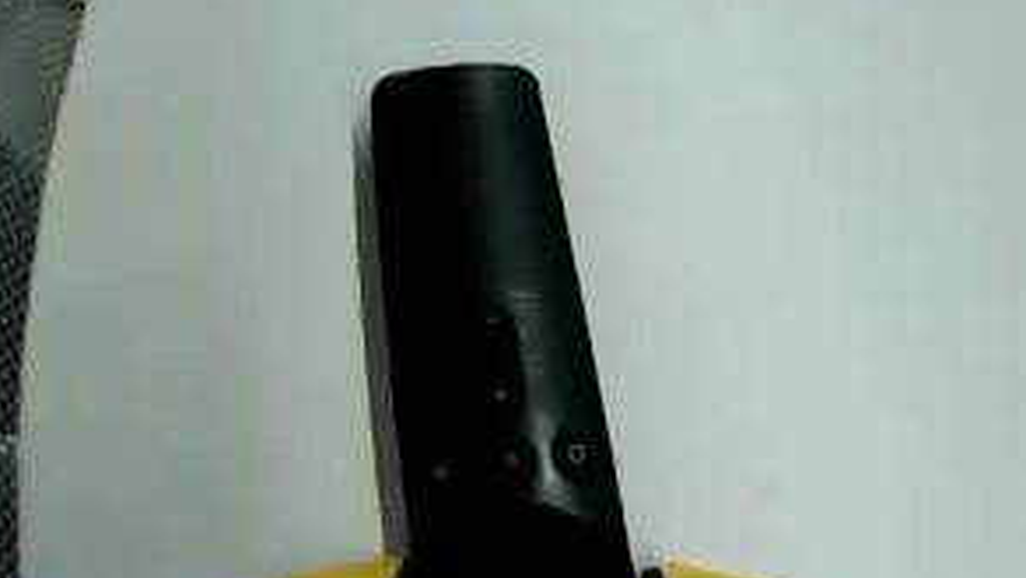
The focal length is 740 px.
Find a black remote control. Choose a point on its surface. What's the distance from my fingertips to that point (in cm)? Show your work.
Where the fingertips would meet: at (580, 503), depth ≈ 12.8 cm
Black remote control: at (520, 572), depth ≈ 10.5 cm
Ahead = object depth − fingertip depth = 10.5 − 12.8 = -2.3 cm
Right of the fingertips ≈ -1.1 cm
Down from the fingertips ≈ 0.2 cm
Straight-line distance = √(ahead² + right² + down²) = √((-2.3)² + (-1.1)² + 0.2²) = 2.6 cm
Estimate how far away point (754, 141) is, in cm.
17.2
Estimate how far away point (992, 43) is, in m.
0.192
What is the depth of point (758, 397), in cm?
14.3
